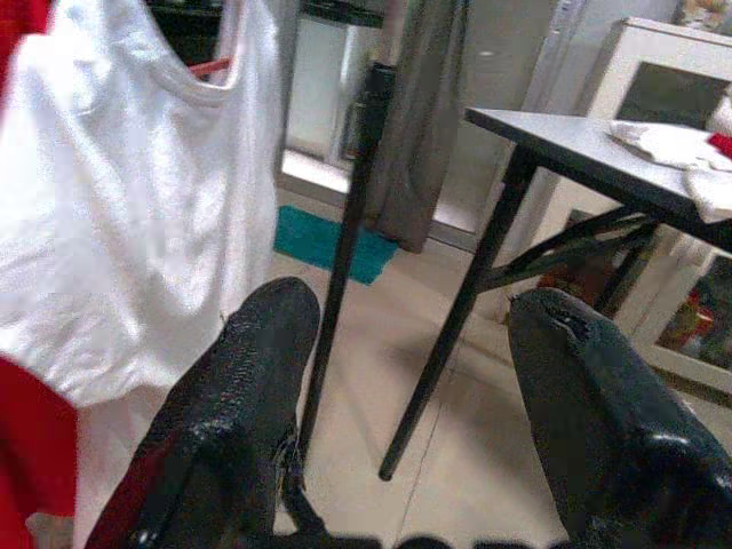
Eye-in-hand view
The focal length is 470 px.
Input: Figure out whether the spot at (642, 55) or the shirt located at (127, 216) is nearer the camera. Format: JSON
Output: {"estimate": "shirt located at (127, 216)"}
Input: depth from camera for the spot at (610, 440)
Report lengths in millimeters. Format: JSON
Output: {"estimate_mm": 63}
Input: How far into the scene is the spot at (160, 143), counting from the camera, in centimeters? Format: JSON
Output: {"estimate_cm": 32.9}
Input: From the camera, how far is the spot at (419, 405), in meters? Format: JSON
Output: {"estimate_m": 0.832}
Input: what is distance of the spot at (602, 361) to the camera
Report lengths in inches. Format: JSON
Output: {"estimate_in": 2.8}
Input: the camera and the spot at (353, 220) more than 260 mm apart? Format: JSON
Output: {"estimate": true}
